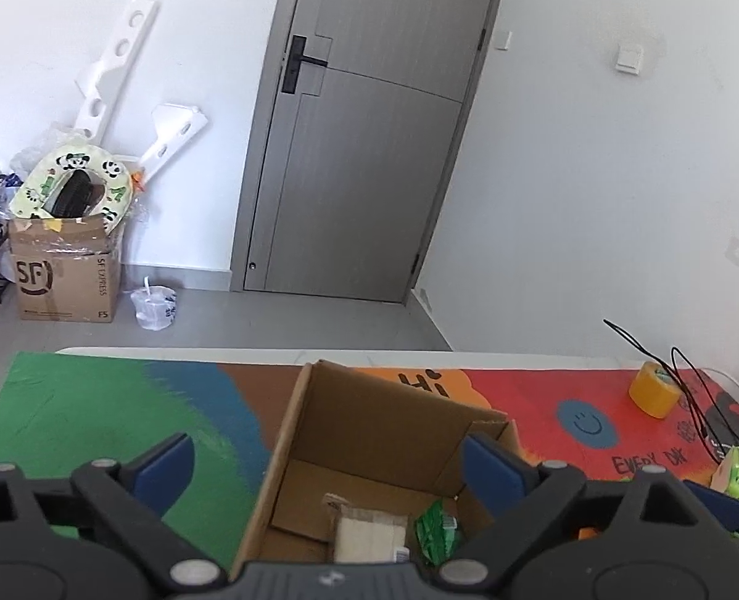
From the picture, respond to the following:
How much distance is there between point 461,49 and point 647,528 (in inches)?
79.68

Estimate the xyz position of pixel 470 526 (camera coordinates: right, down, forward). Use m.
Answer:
(0.079, 0.168, 0.309)

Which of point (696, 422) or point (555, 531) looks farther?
point (696, 422)

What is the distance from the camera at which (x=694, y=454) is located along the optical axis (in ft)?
1.697

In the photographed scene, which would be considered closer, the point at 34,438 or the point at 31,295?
the point at 34,438

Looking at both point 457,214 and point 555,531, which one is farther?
point 457,214

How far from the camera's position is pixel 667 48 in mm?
910

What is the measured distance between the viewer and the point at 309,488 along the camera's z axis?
326 mm

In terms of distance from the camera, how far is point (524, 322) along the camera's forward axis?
4.836 feet

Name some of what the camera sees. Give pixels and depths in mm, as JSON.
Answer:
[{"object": "colourful mat", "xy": [101, 410], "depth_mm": 341}, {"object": "open cardboard box", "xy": [379, 441], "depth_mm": 335}, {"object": "green packet", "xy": [437, 531], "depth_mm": 277}, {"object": "pale wrapped snack pack", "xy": [369, 537], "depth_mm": 272}, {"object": "carton", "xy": [64, 281], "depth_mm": 1380}]

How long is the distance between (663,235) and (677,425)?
0.600 meters

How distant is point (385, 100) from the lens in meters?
1.758

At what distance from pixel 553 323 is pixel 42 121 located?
6.441ft

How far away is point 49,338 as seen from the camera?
137.8 cm

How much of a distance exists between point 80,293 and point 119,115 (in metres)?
0.689

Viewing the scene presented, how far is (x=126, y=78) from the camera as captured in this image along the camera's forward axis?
1.385 meters

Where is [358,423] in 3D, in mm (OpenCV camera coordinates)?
(-7, 91, 329)

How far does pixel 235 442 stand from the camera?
14.20 inches
